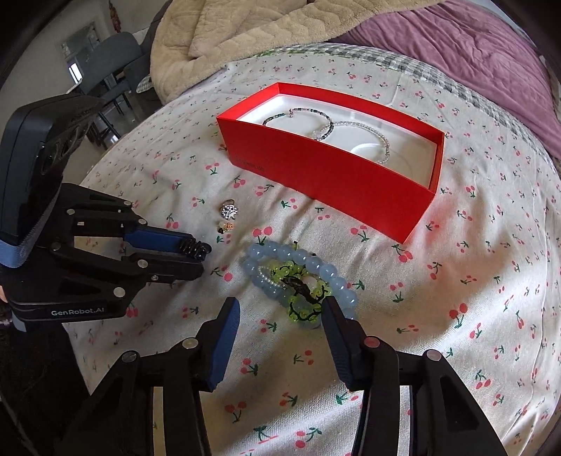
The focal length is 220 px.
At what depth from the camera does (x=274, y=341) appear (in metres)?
0.124

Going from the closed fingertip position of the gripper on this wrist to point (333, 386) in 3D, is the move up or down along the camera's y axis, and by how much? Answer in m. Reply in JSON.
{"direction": "down", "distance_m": 0.032}

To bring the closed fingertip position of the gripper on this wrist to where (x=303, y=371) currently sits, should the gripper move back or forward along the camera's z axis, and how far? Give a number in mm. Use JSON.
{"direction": "back", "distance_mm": 24}

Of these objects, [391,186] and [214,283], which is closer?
[391,186]

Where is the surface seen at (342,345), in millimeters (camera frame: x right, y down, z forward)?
(24, 39, 78)

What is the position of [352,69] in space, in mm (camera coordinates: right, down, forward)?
(123, -307, 264)

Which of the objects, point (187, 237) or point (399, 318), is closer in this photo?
point (399, 318)

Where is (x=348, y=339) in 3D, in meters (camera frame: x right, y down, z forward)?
(0.027, 0.037, 0.079)

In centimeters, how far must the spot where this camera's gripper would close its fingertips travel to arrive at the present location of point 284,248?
4.2

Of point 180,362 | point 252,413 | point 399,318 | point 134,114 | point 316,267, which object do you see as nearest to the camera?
point 180,362

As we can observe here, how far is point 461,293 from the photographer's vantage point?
10.0cm

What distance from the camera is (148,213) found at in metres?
0.182

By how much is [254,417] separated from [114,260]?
0.118m

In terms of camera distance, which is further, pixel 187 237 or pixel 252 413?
pixel 187 237

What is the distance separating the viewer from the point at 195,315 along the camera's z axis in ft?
0.434

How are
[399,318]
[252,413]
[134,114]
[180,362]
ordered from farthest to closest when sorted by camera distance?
[134,114]
[399,318]
[252,413]
[180,362]

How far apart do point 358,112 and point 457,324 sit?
0.613 feet

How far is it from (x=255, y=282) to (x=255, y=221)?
4.9cm

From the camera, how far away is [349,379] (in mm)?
64

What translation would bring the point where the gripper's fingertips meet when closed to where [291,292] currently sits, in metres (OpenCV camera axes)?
(0.005, -0.008, 0.003)

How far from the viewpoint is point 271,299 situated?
138 millimetres

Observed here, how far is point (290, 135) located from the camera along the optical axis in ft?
0.432

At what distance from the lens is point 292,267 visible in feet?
0.469

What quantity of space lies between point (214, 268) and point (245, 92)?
0.297m

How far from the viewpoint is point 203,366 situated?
66 mm

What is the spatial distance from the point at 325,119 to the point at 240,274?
0.490 feet

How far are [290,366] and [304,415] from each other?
0.034 metres
